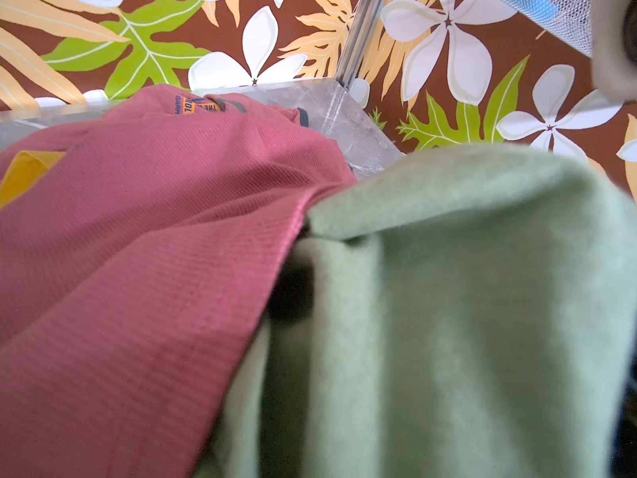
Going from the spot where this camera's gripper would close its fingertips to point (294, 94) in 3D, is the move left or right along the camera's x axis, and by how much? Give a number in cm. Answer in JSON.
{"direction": "left", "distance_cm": 5.1}

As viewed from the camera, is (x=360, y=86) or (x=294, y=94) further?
(x=360, y=86)

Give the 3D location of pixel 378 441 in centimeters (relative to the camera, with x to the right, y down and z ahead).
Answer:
(1.2, 3.8, 5.3)

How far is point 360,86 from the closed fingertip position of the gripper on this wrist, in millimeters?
662

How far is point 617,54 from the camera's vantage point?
0.076 metres

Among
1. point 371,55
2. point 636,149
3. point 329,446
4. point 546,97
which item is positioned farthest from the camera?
point 371,55

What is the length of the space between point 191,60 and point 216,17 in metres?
0.069

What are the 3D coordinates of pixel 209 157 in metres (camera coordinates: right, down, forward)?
(-0.057, -0.041, 0.149)

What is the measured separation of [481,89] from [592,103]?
0.151 metres

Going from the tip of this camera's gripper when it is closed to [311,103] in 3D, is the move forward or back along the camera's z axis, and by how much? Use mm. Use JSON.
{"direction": "forward", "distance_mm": 416}

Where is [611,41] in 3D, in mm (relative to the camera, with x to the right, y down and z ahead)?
(94, -59, 76)

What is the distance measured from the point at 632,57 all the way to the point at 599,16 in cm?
1.8

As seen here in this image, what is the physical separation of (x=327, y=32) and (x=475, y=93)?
30.3 cm

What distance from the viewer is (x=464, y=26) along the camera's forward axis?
41.2 centimetres

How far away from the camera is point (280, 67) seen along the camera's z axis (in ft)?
1.706

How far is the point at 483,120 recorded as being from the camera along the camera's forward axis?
17.24 inches

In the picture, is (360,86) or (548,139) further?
(360,86)

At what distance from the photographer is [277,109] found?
451 mm

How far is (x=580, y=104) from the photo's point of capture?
0.335 m

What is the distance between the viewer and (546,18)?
30.6 centimetres

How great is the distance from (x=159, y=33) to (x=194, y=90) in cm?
9.0

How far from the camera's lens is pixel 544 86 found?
1.175 ft

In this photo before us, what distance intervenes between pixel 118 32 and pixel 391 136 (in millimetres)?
486

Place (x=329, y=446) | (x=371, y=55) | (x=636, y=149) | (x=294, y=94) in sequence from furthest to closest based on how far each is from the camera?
1. (x=371, y=55)
2. (x=294, y=94)
3. (x=636, y=149)
4. (x=329, y=446)

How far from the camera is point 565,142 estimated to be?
0.362m

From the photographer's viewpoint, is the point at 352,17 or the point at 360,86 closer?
the point at 352,17

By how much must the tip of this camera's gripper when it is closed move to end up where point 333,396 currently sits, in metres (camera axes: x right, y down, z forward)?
(-0.005, -0.021, -0.041)
